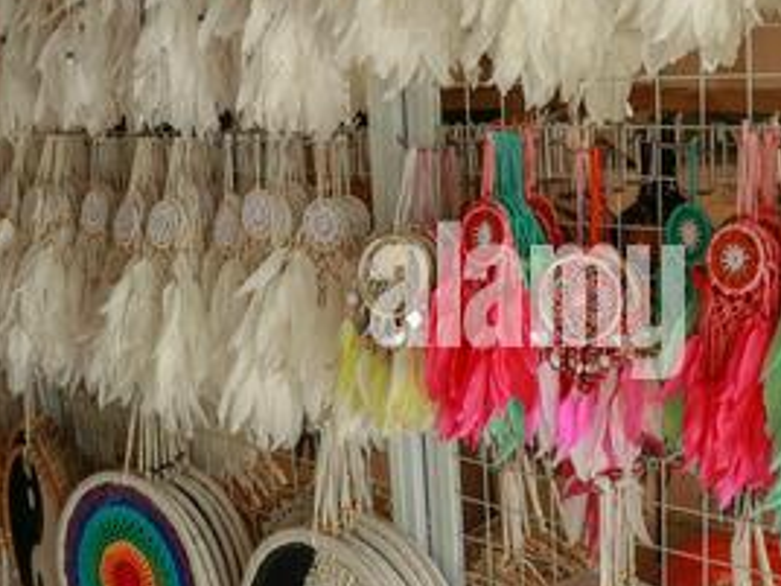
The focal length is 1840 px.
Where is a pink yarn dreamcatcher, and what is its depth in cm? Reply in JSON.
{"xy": [738, 330], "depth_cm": 146.9}
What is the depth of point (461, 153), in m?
1.70
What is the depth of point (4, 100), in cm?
196.6
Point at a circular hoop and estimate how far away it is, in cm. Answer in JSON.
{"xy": [129, 575], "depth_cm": 206.7}
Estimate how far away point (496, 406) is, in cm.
160.1
